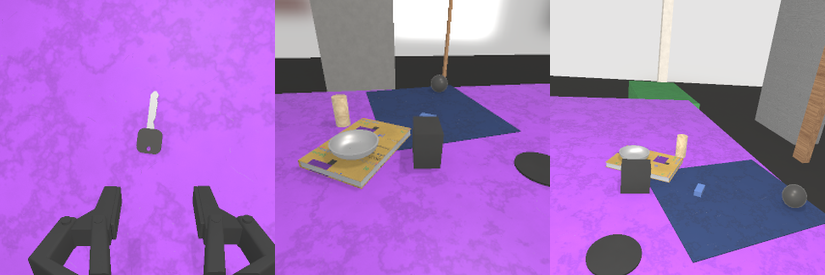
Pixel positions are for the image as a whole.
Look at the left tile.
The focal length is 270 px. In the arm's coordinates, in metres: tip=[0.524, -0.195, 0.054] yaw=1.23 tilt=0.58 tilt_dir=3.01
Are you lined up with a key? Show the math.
Key: at (150, 132)
Going straight down, the gripper lands at: (169, 180)
Error right in the picture ≈ -0.017 m
Error up in the picture ≈ 0.042 m
Picture right, in the arm's axes = (cos(yaw), sin(yaw)) = (cos(1.23), sin(1.23)) = (0.334, 0.942)
Picture up, in the arm's axes = (-sin(yaw), cos(yaw)) = (-0.942, 0.334)
Move = error right × picture right + error up × picture up = -0.017 × (0.334, 0.942) + 0.042 × (-0.942, 0.334) = (-0.045, -0.002) m
New position = tip + move = (0.524, -0.195) + (-0.045, -0.002) = (0.479, -0.197) m
Distance to move = √((-0.045)² + (-0.002)²) = 0.045 m
Lined up (within 0.02 m)? 0.045 ≥ 0.02, so no
